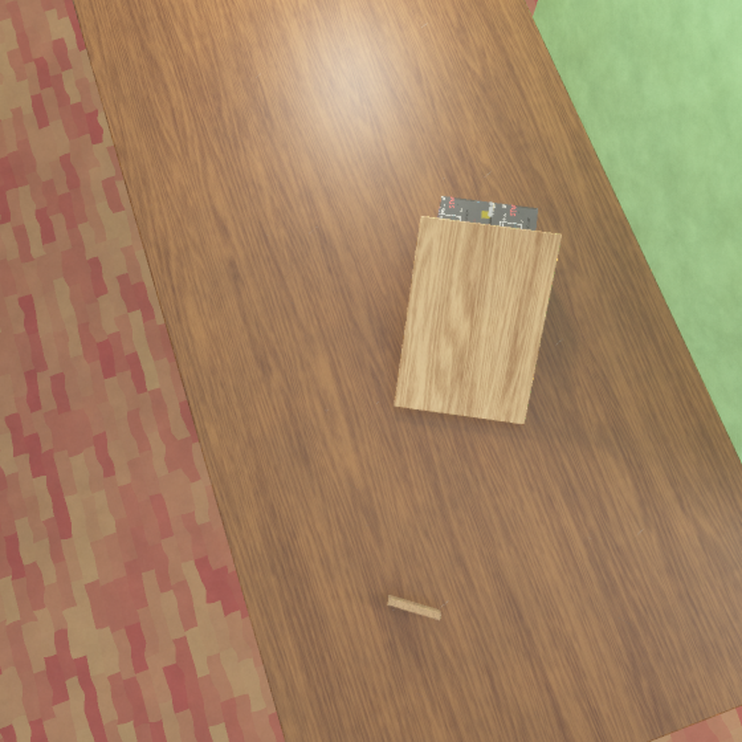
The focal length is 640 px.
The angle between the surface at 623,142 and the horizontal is 90°.
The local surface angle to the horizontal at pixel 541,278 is 28°.
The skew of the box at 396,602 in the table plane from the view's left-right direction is 16°.
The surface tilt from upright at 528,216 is 90°.
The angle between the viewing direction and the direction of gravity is 13°.
